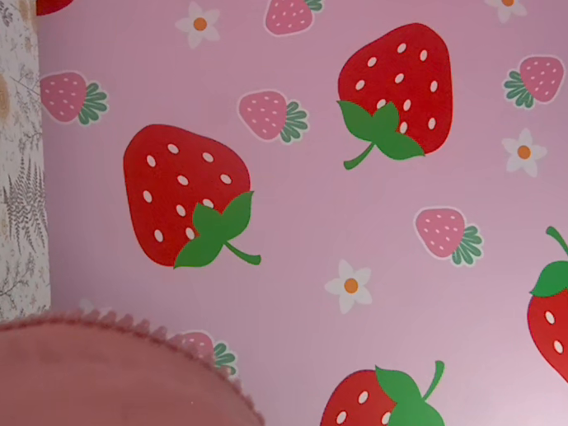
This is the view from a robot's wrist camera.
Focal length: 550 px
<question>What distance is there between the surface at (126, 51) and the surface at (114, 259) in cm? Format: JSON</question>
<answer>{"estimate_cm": 26.1}</answer>
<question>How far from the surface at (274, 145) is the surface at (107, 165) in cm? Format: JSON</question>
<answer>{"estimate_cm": 22.2}</answer>
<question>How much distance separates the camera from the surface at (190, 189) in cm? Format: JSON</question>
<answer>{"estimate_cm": 73.3}</answer>
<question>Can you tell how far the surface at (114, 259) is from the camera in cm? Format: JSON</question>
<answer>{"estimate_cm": 72.0}</answer>
